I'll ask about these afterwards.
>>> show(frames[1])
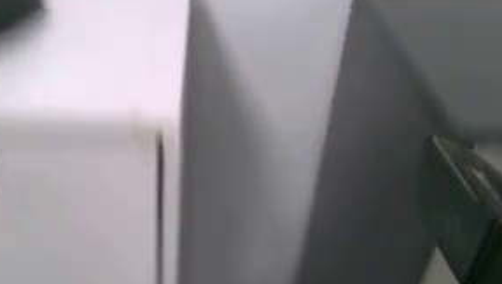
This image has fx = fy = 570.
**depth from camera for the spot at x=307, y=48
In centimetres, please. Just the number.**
74.1

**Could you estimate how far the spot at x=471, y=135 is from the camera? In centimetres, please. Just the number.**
44.2

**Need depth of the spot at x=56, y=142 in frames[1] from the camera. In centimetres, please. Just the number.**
40.4

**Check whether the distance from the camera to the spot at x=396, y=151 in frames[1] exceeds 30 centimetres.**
Yes

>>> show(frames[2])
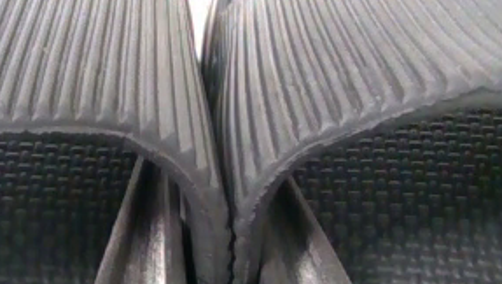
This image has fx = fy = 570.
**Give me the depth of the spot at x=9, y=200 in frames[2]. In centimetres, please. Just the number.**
9.6

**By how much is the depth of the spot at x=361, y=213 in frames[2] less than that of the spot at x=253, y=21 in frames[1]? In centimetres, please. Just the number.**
60.2

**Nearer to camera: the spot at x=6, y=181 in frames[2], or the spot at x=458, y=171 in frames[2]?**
spot at x=6, y=181 in frames[2]

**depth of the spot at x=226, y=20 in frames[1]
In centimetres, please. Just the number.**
70.7

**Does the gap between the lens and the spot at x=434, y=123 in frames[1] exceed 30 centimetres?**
Yes

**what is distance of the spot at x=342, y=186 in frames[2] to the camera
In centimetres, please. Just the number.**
11.1

